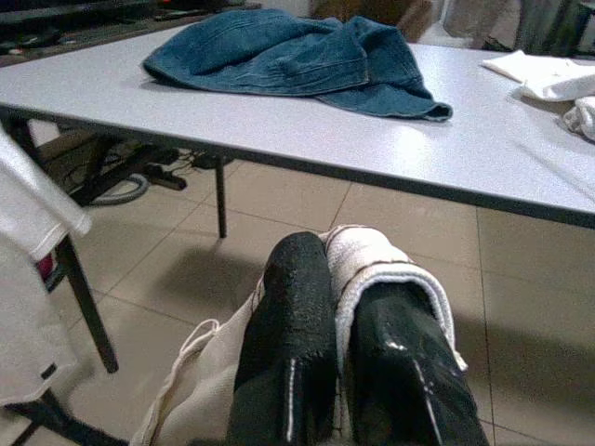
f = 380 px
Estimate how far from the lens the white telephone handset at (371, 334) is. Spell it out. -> no white telephone handset visible
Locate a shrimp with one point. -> not found
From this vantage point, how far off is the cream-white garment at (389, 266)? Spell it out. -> seven centimetres
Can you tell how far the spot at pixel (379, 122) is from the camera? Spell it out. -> forty-six centimetres
